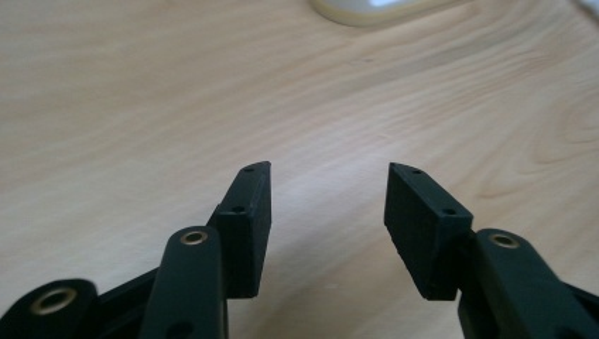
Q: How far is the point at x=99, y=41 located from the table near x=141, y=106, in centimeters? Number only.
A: 6.9
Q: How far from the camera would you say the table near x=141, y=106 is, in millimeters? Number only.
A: 166
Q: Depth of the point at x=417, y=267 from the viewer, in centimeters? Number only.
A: 8.2
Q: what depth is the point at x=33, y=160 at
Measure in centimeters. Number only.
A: 14.1
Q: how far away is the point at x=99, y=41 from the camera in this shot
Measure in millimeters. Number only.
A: 194
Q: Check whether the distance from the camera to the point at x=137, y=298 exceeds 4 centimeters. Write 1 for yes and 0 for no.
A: 1
